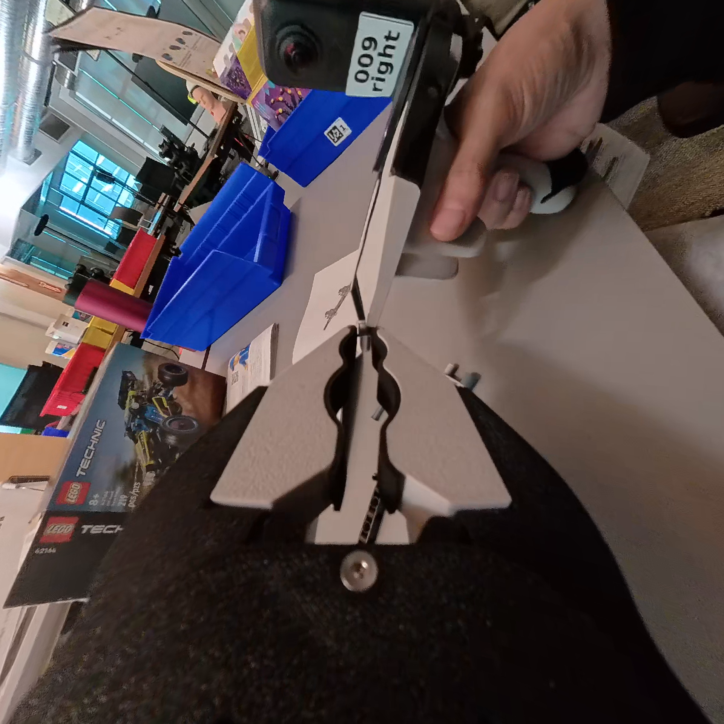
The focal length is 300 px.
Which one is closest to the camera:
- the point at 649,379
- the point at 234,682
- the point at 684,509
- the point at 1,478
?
the point at 234,682

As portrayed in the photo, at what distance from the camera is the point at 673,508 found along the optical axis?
0.389ft

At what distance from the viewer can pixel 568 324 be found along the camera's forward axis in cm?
16.9

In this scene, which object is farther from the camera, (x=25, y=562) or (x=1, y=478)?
(x=1, y=478)

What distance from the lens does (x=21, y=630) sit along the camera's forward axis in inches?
11.69

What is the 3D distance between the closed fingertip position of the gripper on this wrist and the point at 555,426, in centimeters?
11.0

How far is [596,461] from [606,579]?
109 millimetres

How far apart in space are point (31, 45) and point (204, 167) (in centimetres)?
467.5

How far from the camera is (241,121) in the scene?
324.5cm

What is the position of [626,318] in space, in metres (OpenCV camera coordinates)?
(0.132, -0.022, 0.152)

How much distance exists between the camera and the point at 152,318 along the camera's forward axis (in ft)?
1.843

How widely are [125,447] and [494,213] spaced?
1.345 ft

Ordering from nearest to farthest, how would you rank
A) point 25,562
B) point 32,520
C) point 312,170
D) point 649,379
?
point 649,379, point 25,562, point 32,520, point 312,170

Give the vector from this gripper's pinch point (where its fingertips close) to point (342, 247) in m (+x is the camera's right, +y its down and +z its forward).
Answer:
(-0.024, -0.127, 0.222)

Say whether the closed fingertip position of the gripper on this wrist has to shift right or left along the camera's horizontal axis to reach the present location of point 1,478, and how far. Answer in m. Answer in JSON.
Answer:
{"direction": "left", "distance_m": 0.409}

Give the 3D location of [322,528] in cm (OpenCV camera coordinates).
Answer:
(-3.0, 12.9, 23.4)

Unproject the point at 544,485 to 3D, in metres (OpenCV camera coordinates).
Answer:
(0.041, 0.028, 0.068)

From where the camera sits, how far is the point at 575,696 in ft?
0.126

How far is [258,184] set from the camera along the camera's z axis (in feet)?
1.699

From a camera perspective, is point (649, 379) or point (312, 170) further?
point (312, 170)

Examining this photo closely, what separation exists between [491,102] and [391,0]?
80 mm

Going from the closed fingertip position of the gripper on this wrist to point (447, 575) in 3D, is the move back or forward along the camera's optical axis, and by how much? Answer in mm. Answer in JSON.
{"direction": "back", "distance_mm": 103}

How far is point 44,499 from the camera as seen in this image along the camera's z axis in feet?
0.942

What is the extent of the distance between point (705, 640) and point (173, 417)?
1.477ft

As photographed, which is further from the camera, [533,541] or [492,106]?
[492,106]

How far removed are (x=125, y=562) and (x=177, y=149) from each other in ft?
12.083

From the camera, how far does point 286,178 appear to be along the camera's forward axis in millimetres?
732
